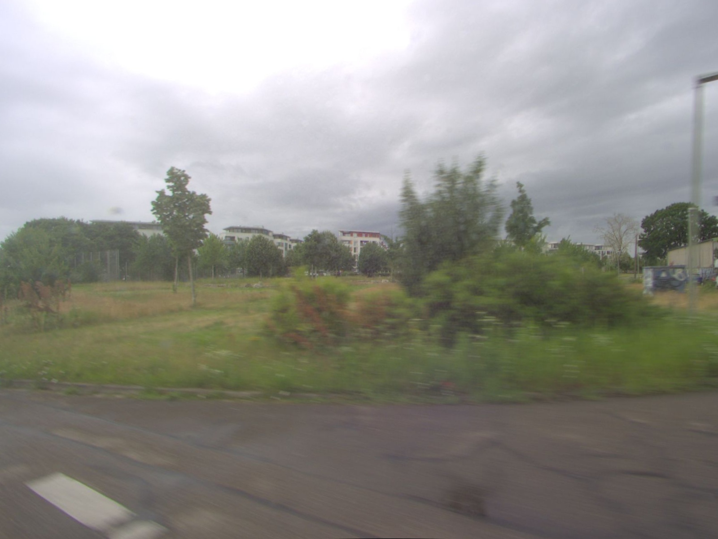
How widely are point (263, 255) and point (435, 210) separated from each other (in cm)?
6914

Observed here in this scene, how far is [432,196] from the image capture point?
10.6 meters

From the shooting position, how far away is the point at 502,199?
34.7ft

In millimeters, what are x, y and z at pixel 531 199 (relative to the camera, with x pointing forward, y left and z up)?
(27758, -11123, 4308)

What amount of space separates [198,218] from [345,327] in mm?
14013

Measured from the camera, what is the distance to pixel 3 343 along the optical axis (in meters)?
9.08

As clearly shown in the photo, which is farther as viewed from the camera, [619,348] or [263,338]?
[263,338]

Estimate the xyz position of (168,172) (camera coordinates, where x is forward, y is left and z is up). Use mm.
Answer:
(19496, 8075, 3963)

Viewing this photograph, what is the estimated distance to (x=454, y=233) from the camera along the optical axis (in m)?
9.24

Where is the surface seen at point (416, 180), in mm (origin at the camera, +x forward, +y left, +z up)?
(9942, -1320, 1941)

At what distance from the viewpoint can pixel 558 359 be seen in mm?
6072

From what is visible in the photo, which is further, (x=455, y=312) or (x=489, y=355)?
(x=455, y=312)

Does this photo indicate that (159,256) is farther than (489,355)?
Yes

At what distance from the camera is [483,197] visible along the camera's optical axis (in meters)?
9.57

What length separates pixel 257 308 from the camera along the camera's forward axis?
57.1 ft

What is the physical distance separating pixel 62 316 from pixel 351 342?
9355mm

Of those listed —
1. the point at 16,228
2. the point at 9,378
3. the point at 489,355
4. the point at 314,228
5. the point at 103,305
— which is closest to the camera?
the point at 489,355

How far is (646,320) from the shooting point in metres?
7.90

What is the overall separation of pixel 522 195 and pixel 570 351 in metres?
23.2

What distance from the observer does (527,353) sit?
20.7ft

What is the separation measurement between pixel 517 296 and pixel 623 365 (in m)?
2.35

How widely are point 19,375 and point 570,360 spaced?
795 cm

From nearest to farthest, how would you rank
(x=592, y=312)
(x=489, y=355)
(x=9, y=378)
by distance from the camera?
1. (x=489, y=355)
2. (x=9, y=378)
3. (x=592, y=312)
